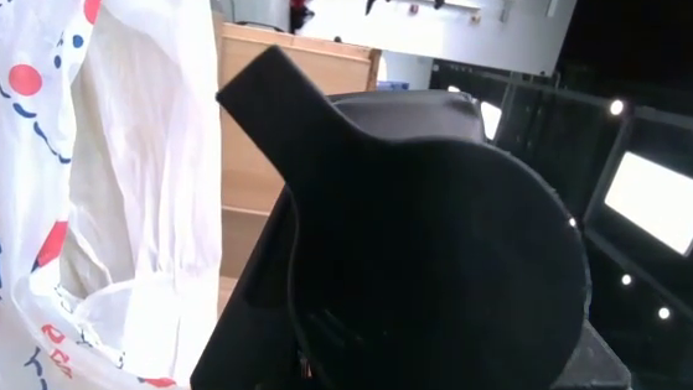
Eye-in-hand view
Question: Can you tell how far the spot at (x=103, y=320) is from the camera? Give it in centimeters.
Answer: 33.0 cm

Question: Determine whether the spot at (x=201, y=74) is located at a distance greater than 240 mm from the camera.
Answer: Yes

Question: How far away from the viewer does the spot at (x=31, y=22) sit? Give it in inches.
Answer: 7.3 in

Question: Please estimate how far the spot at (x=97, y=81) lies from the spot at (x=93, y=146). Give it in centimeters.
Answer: 5.2 cm

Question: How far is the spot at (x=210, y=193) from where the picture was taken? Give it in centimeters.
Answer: 37.5 cm

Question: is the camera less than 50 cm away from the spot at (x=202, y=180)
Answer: Yes

